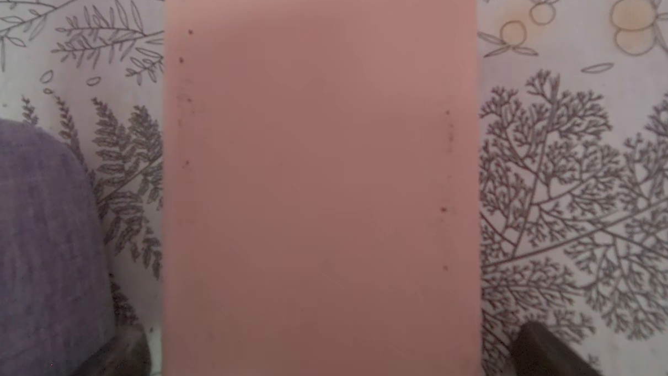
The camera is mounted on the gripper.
How far is it, along the gripper's heading, from the fingertips to the salmon-pink case at (322, 157), in cm?
0.7 centimetres
Give the lateral move that would center the gripper on the salmon-pink case at (322, 157). (in cm)
0.2 centimetres left
